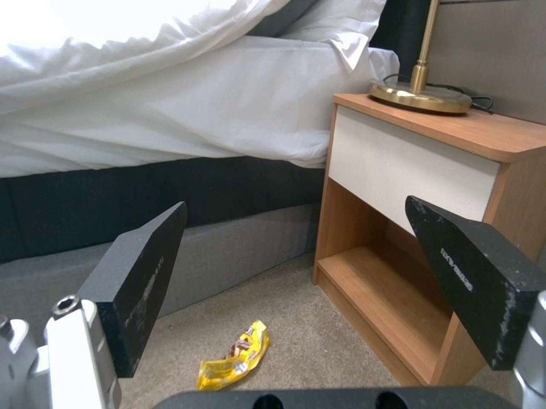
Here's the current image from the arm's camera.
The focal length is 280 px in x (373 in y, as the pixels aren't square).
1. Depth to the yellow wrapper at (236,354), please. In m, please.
0.670 m
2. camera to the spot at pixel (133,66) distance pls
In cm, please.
49.4 cm
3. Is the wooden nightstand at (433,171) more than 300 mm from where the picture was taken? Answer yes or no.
Yes
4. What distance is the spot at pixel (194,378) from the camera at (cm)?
63.2 cm
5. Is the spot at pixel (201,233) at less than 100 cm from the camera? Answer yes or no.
Yes
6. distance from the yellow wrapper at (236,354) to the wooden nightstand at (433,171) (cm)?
53.2 cm
